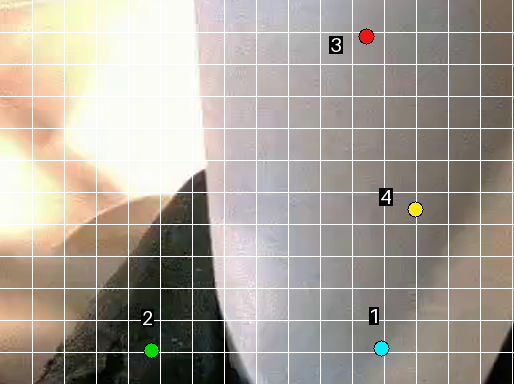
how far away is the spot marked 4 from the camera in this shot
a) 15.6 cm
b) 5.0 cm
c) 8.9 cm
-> b)
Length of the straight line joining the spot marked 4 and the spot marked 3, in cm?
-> 1.8 cm.
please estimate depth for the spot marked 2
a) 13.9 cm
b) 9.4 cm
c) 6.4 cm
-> c)
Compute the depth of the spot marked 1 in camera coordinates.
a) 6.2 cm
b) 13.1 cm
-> a)
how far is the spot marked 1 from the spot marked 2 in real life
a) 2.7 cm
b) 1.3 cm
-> a)
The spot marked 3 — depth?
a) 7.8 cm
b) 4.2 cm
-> b)
